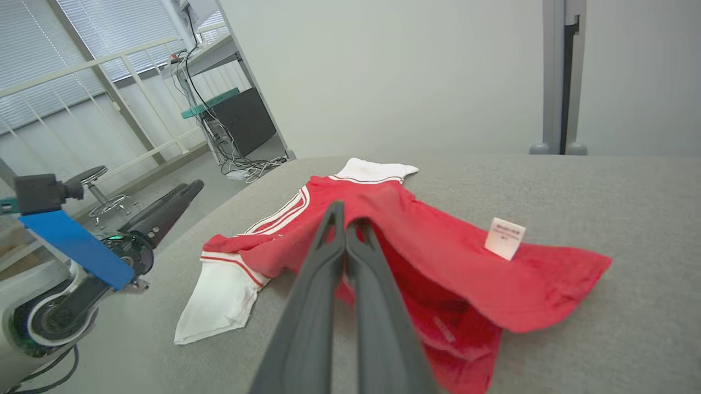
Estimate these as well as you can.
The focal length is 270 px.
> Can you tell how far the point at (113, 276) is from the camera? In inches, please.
About 8.3 in.
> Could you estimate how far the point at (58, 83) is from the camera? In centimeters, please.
About 220.1 cm.
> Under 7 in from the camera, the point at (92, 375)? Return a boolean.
False
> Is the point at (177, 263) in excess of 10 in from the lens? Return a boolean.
True
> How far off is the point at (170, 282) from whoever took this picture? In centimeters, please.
About 42.0 cm.
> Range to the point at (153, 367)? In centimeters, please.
About 29.9 cm.
